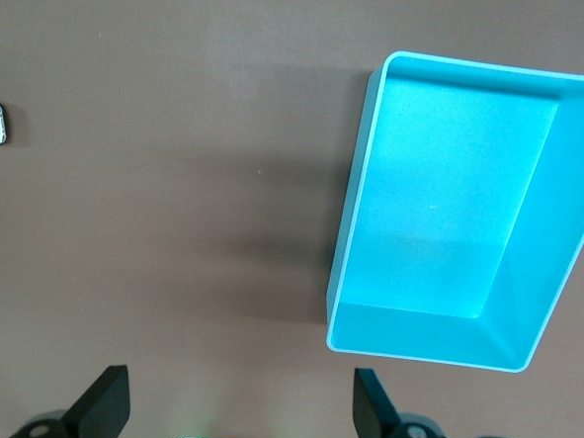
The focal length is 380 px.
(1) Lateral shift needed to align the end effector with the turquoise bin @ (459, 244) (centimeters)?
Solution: Right by 26.3 centimetres.
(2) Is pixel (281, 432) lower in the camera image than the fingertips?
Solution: Yes.
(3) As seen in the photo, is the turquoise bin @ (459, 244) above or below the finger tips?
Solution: Above.
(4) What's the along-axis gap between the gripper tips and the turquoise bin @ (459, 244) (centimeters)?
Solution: Approx. 33.7 centimetres.
